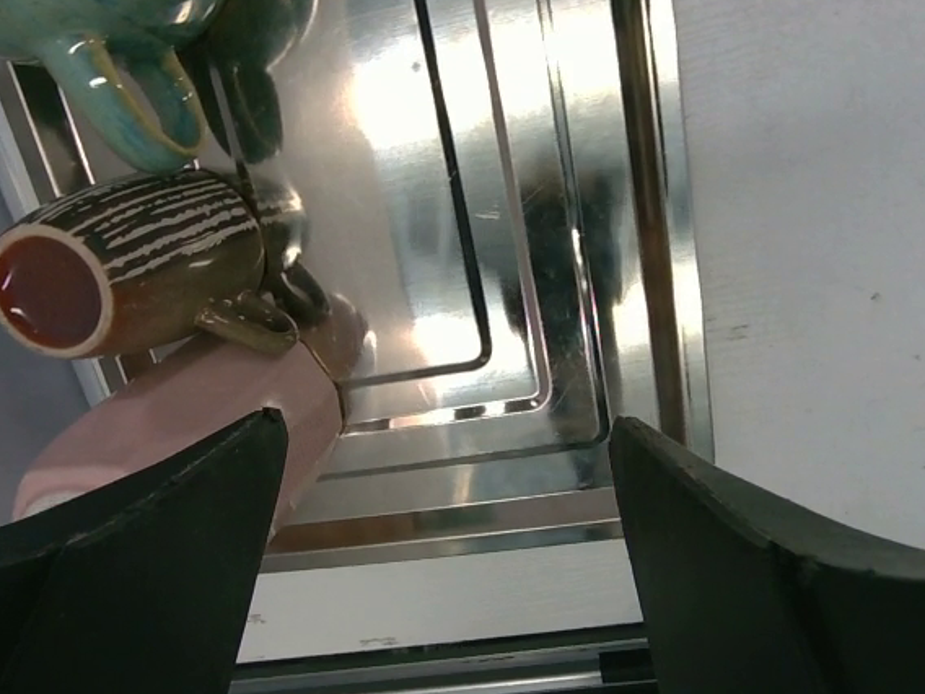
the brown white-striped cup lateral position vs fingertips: left: 99 millimeters
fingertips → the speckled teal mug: 155 millimeters
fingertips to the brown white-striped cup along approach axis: 62 millimeters
